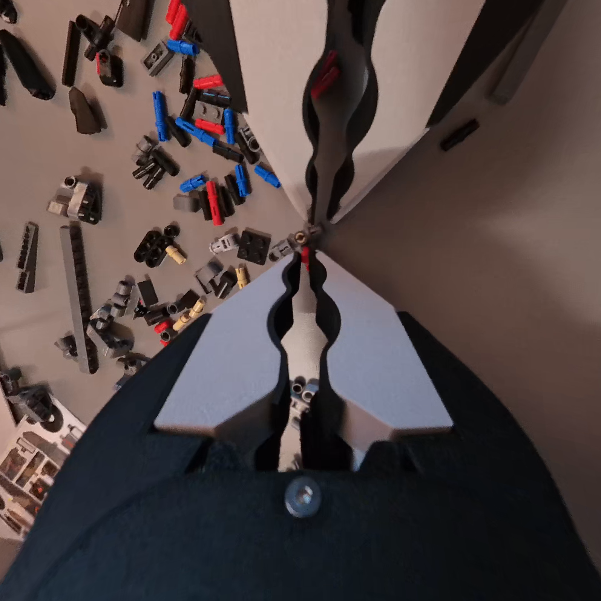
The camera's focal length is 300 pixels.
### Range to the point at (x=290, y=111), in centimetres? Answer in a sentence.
In camera coordinates, the point at (x=290, y=111) has a depth of 9.5 cm.

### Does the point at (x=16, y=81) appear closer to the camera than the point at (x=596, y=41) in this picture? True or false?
False

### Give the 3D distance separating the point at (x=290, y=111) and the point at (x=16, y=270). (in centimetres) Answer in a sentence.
The point at (x=16, y=270) lies at a distance from the point at (x=290, y=111) of about 23.4 cm.

